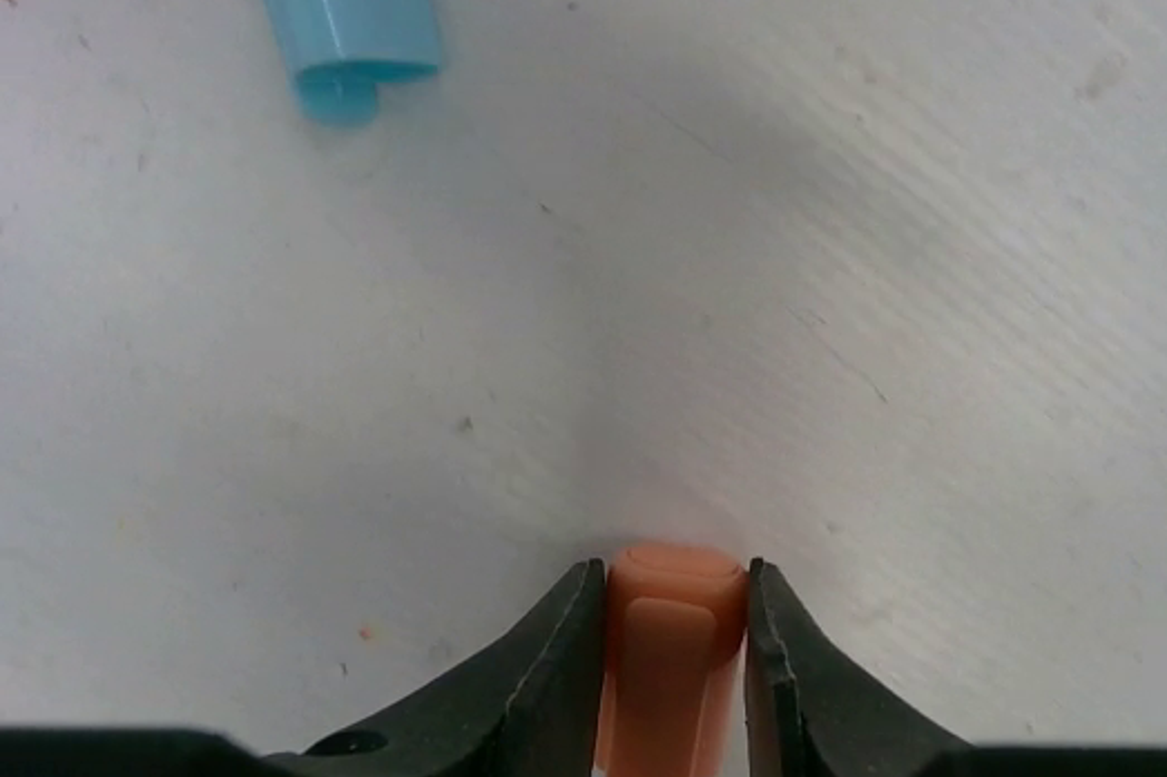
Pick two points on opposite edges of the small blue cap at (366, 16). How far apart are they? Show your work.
Physical size ≈ 2.3 cm
Opposite edges: (276, 39), (432, 0)
Apparent size = √((432 − 276)² + (39 − 0)²) = 161 px
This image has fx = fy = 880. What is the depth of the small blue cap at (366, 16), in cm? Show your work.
Depth = focal length × physical size / apparent size = 880 × 2.3 / 161 = 12.6 cm
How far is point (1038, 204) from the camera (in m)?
0.141
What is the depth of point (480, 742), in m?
0.075
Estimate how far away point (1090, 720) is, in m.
0.169
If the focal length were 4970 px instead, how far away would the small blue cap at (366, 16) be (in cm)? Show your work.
Depth = focal length × physical size / apparent size = 4970 × 2.3 / 161 = 71.0 cm
